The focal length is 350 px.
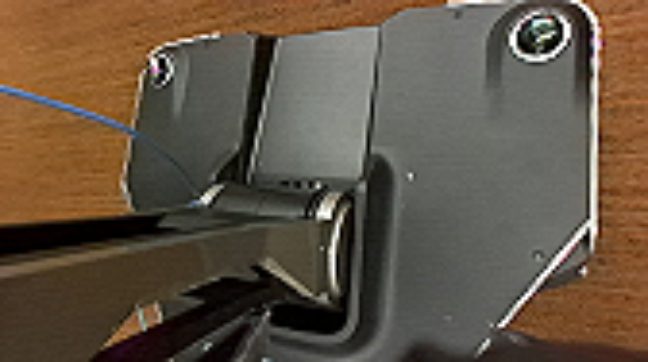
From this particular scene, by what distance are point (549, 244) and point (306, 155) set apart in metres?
0.31

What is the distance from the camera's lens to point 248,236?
0.852 feet

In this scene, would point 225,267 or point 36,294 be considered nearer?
point 36,294

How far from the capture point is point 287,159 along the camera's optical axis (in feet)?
1.66

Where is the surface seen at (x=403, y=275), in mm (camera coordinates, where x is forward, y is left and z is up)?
(391, -89, -106)

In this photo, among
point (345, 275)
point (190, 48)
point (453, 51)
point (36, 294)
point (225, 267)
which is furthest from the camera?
point (190, 48)

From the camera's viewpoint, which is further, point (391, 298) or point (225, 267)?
point (391, 298)

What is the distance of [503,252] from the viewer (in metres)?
0.37

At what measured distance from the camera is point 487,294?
1.201 feet

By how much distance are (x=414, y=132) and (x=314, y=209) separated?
0.521 feet

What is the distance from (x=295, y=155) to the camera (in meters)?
0.51

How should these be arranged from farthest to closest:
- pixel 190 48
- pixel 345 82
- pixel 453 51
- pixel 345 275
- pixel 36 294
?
pixel 190 48
pixel 345 82
pixel 453 51
pixel 345 275
pixel 36 294

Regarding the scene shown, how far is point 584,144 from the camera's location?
0.35 metres

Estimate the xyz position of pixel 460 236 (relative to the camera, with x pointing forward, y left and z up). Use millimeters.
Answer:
(381, -151, -61)

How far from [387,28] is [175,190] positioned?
1.264 feet

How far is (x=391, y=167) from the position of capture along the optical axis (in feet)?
1.35

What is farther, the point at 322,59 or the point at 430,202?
the point at 322,59

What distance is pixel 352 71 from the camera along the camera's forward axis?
496 millimetres

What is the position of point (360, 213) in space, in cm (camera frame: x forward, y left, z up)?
(38.0, -4.1, -3.6)

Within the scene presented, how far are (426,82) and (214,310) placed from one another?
33.7cm

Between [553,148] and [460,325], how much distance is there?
0.21m

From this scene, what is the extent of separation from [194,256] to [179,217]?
116 mm

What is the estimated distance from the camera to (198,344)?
21.3 cm
